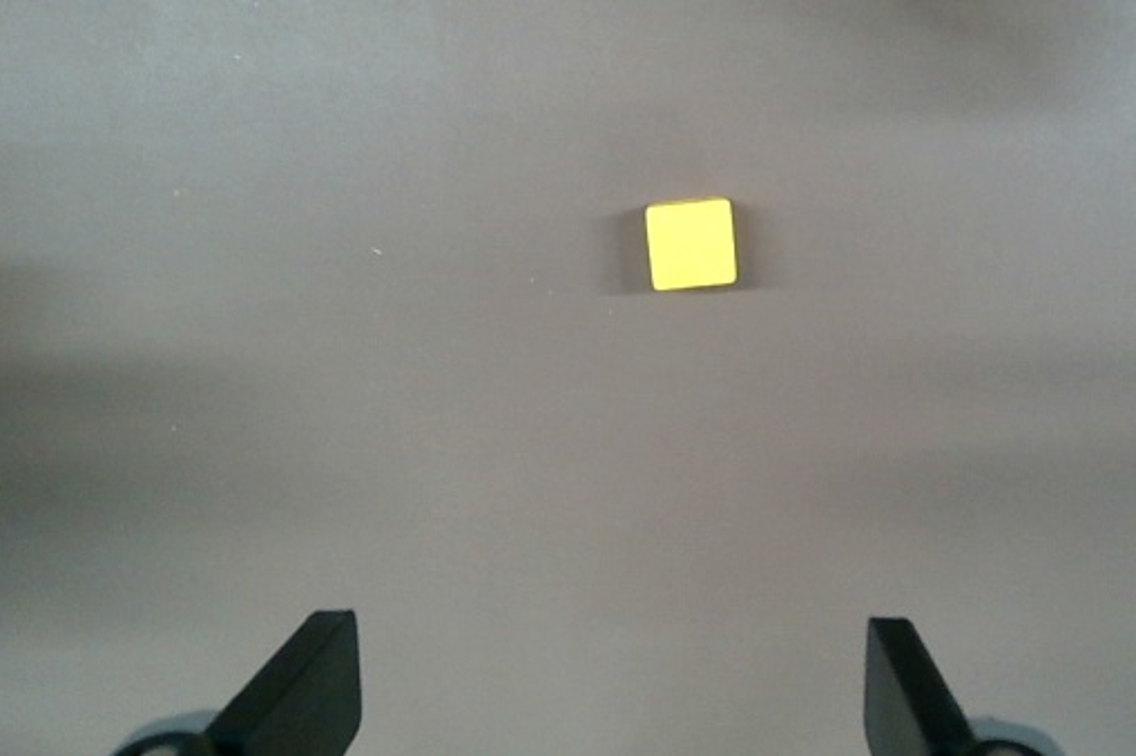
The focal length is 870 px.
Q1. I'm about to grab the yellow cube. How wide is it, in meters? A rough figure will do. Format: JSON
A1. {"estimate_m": 0.05}

